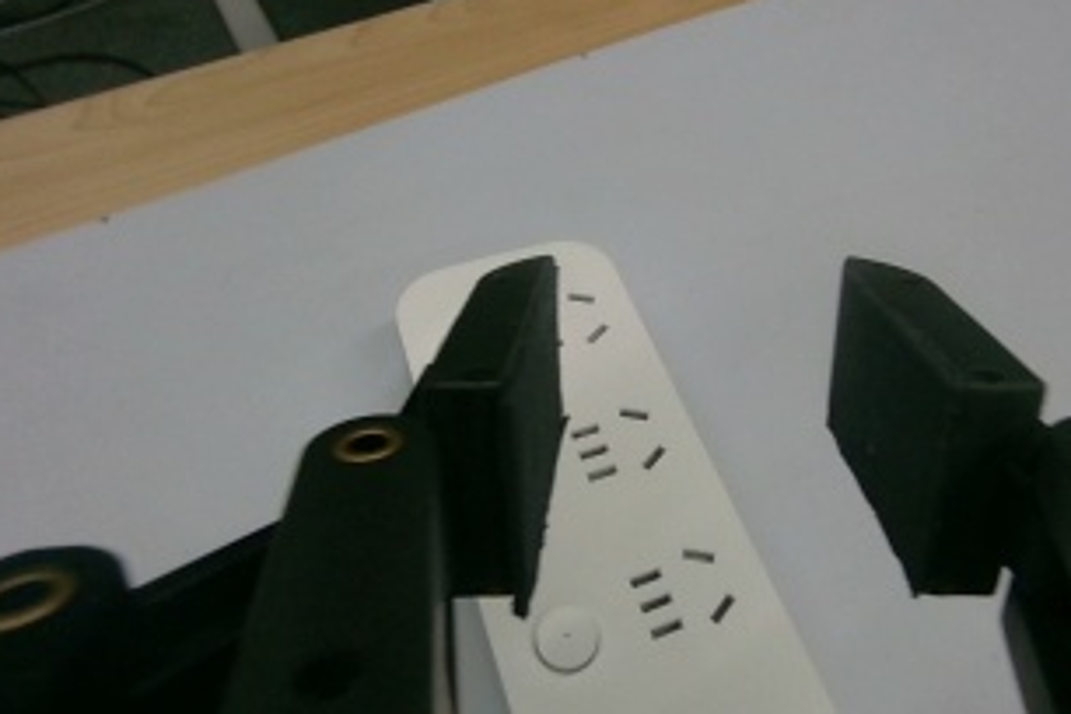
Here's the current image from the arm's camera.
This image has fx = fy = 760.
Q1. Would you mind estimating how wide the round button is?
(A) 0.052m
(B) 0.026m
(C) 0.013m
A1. C

